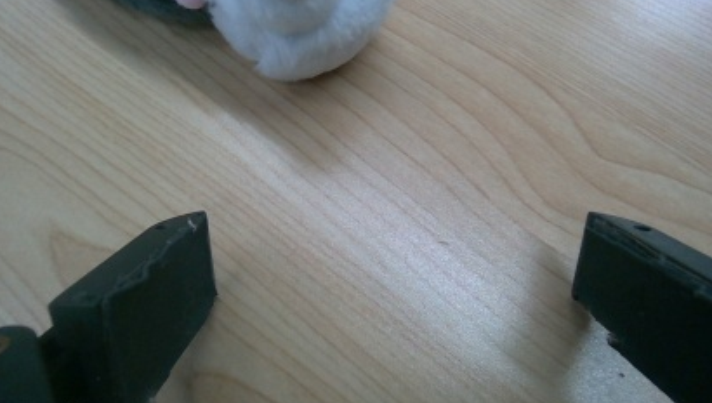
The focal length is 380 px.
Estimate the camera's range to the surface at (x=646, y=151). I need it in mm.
~114 mm
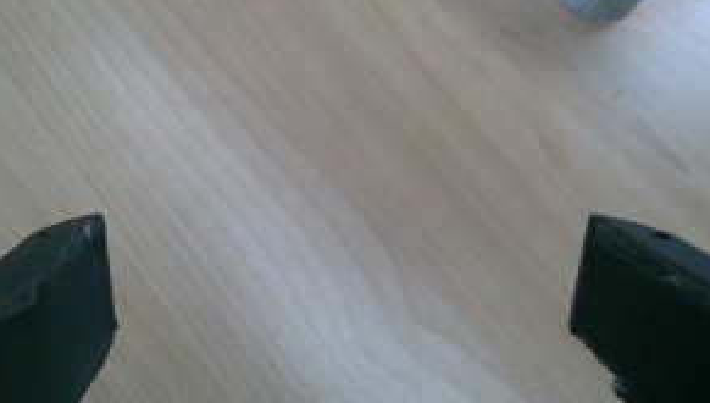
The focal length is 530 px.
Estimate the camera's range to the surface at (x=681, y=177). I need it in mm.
~275 mm
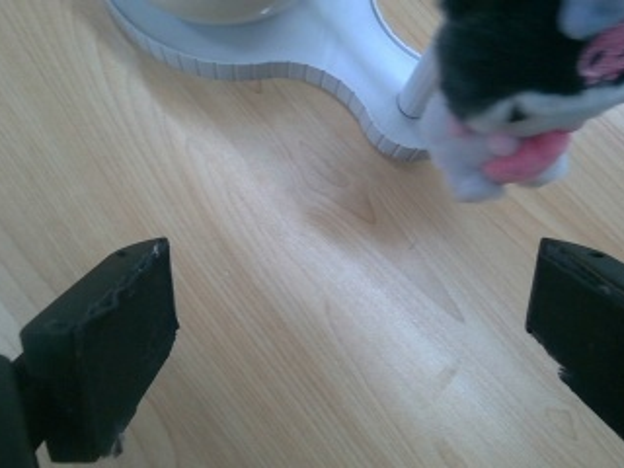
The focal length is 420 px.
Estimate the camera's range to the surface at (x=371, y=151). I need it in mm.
~245 mm
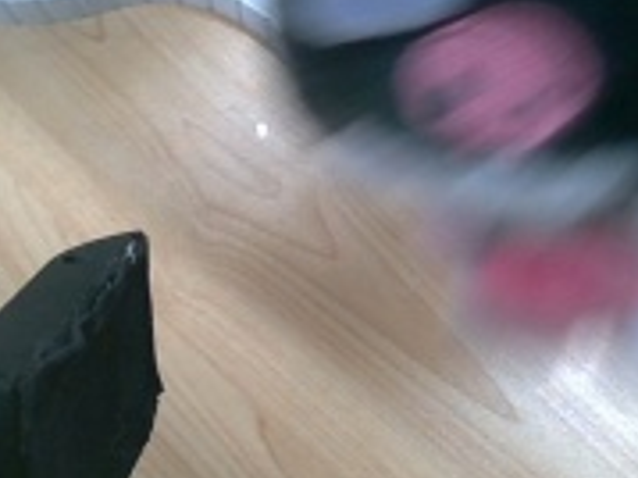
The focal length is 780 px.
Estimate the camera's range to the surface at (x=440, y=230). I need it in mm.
~235 mm
